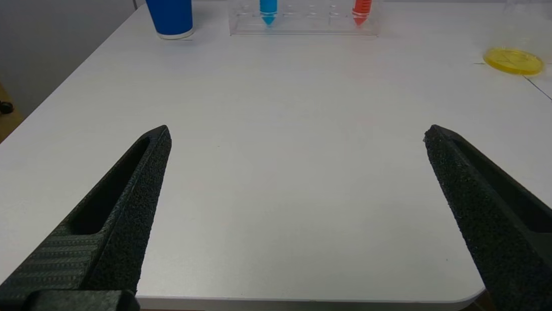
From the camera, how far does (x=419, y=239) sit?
24.5 centimetres

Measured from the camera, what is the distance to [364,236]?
24.7 centimetres

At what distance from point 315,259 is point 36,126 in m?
0.326

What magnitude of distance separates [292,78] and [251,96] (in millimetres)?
67

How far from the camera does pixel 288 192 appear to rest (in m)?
0.277

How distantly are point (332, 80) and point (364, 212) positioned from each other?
20.8 cm

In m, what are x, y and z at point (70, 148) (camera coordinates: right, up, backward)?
(-0.205, 0.007, -0.319)

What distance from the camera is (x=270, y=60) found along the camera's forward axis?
0.456 m

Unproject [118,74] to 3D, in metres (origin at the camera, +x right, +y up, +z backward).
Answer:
(-0.212, 0.109, -0.427)

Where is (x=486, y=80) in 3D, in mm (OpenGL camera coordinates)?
(273, 97, -416)

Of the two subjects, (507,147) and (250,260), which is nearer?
(250,260)

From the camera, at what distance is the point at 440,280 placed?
222 millimetres

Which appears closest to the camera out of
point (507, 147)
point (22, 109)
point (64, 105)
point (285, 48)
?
point (507, 147)

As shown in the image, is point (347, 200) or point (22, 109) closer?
point (347, 200)

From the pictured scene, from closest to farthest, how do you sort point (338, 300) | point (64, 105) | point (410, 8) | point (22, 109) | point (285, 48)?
point (338, 300)
point (64, 105)
point (285, 48)
point (410, 8)
point (22, 109)

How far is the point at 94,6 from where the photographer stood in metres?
0.692

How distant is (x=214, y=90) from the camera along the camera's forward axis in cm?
39.6

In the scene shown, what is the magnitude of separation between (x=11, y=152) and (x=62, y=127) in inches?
1.96

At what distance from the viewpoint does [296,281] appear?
222mm

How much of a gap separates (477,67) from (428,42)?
0.090 metres

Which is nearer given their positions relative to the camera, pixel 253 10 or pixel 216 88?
pixel 216 88

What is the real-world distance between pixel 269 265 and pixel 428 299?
0.106m

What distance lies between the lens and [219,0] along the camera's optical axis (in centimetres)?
65.8
